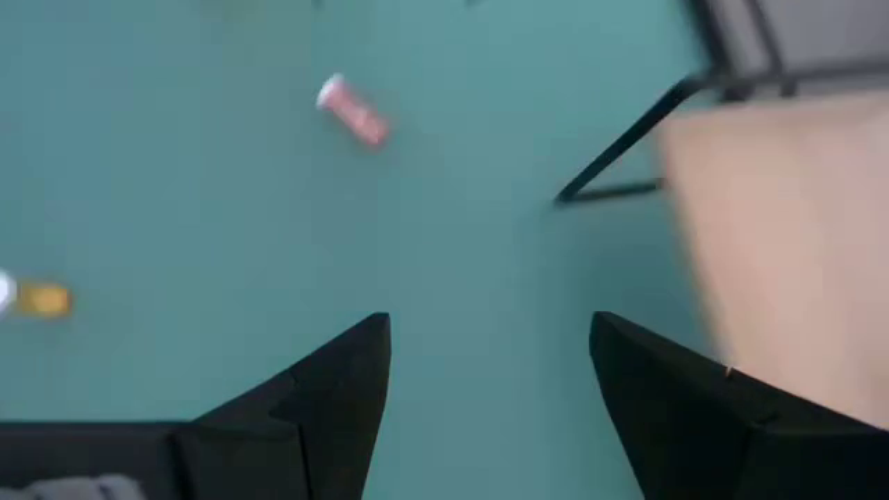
**How much farther forward along the tool axis is the bottle located at (29, 299) than the fingertips?**
About 17.2 centimeters.

**Say whether the white cap located at (7, 284) is less than 71 centimeters from the pincer tips. (yes/no)**
Yes.

**What's the left-right separation from the fingertips to the bottle located at (29, 299)?**
29.0 centimeters to the left to line up with the bottle located at (29, 299).

